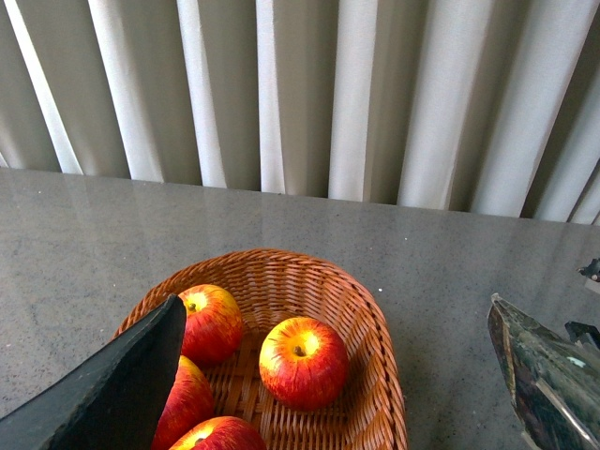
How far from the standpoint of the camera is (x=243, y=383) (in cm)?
33.7

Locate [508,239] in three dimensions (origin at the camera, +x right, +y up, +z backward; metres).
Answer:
(0.330, -0.016, -0.587)

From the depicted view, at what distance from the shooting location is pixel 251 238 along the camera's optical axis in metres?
0.579

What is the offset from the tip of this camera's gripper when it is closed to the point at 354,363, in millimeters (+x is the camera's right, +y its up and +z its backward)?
(41, -98, -233)

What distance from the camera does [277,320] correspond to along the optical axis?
40.7 centimetres

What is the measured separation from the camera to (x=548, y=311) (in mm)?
451

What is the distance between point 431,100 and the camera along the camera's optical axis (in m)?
0.567

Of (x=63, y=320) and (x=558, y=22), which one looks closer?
(x=63, y=320)

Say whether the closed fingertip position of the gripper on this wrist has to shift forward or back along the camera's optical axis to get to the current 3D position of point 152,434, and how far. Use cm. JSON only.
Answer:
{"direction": "back", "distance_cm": 1.7}

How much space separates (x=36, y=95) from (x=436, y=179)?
0.774 metres

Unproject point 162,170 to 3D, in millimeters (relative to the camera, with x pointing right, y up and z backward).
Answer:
(-270, 117, -736)

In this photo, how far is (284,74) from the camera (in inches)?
22.47

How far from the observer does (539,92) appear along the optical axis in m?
0.532

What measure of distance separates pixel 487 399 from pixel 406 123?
1.444 feet

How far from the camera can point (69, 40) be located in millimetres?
632

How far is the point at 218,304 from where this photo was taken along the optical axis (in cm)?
33.1

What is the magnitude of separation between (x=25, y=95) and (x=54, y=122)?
83 millimetres

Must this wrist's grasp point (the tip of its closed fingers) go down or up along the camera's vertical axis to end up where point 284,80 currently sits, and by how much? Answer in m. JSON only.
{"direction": "up", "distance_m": 0.252}

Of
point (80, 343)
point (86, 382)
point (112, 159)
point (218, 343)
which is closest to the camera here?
point (86, 382)

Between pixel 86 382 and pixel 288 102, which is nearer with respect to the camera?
pixel 86 382

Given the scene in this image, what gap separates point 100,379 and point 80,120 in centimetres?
78.1

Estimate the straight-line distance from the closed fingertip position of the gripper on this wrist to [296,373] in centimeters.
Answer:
19.6

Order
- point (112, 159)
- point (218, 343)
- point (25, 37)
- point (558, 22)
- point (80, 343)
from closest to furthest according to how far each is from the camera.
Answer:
point (218, 343), point (80, 343), point (558, 22), point (25, 37), point (112, 159)

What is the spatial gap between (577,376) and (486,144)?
631mm

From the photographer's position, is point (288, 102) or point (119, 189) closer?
point (288, 102)

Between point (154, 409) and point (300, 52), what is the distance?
572 millimetres

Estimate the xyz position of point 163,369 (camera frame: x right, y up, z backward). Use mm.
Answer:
(-32, -33, -86)
